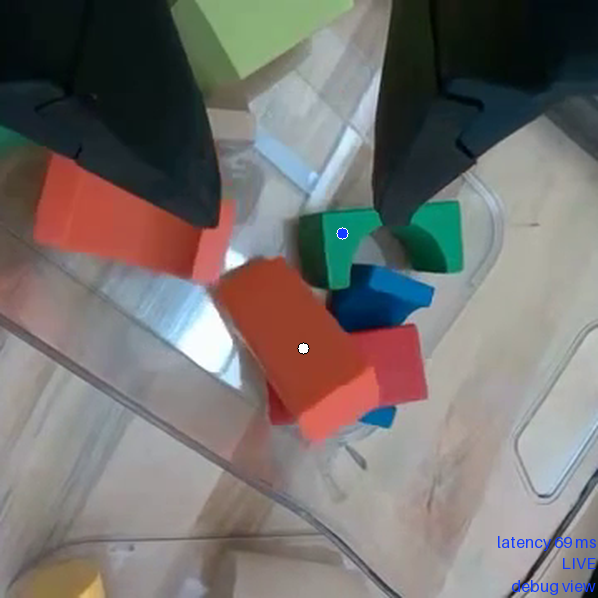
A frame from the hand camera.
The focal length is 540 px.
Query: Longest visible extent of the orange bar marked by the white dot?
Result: Probably 3.0 inches.
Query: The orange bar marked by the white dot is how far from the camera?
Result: Around 7.7 inches.
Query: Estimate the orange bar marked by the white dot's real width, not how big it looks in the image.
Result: Looks like 1.2 inches.
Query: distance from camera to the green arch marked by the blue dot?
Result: The depth is 8.2 inches.
